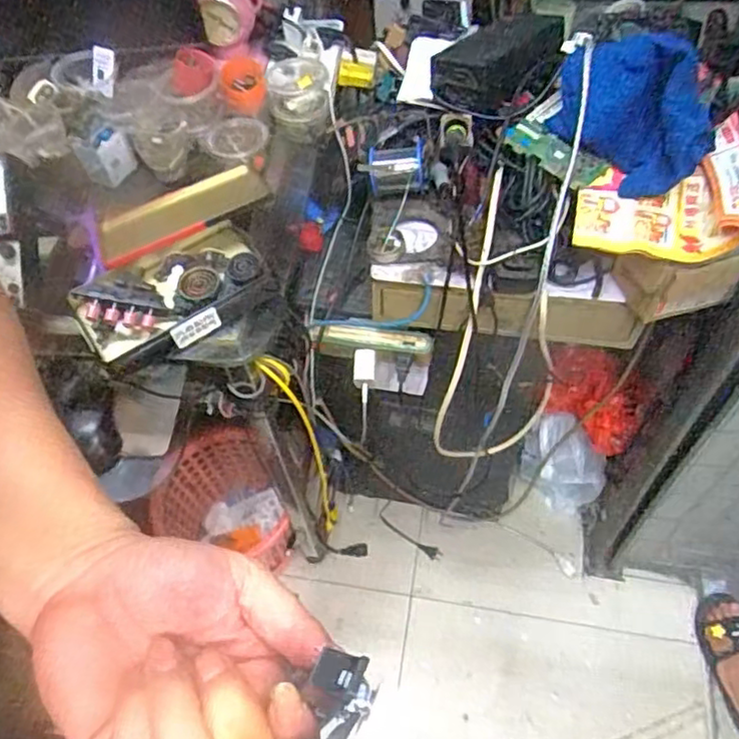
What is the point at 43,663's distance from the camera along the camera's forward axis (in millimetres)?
264

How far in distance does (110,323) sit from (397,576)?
90.1cm

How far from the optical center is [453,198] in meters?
0.792

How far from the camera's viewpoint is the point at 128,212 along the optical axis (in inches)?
31.13

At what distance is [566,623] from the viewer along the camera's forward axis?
130.2 centimetres

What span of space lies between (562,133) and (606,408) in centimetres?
53.9

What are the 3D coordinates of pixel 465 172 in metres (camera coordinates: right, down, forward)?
(0.117, -0.241, 0.784)

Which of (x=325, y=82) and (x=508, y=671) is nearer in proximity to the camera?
(x=325, y=82)

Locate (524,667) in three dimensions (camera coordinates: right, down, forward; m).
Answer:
(0.303, 0.583, 1.255)

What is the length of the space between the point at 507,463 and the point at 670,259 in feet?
2.734

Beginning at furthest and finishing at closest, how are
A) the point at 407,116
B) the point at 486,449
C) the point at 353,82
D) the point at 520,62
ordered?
the point at 486,449
the point at 353,82
the point at 407,116
the point at 520,62

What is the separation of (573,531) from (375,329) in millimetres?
798

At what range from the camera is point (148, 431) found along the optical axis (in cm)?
75.8

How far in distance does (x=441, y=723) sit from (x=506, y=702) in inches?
5.12

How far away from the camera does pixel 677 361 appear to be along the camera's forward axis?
0.938 meters

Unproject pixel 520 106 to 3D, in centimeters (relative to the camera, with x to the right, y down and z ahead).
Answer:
(18.0, -31.4, 76.6)

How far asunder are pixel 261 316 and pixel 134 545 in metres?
0.411

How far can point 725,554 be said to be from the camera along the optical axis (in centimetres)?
125.4

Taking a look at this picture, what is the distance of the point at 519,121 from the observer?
743mm

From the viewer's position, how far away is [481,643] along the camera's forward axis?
127.9 cm

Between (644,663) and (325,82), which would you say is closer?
(325,82)

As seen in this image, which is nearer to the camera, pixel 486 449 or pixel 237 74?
pixel 237 74

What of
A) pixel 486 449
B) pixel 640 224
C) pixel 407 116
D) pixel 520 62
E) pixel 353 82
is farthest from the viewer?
pixel 486 449
